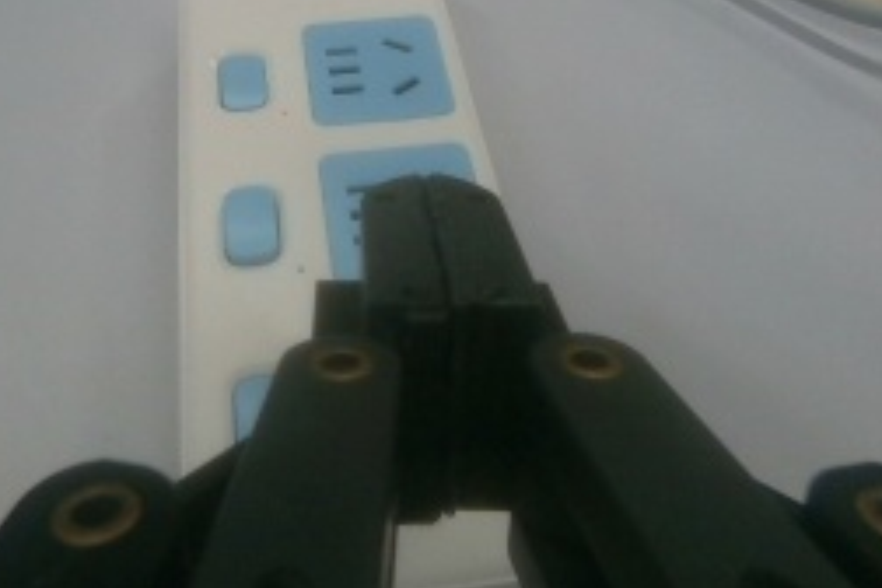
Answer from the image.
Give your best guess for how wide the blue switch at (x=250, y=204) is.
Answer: 0.5 in.
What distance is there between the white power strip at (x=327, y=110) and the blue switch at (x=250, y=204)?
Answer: 1.2 in.
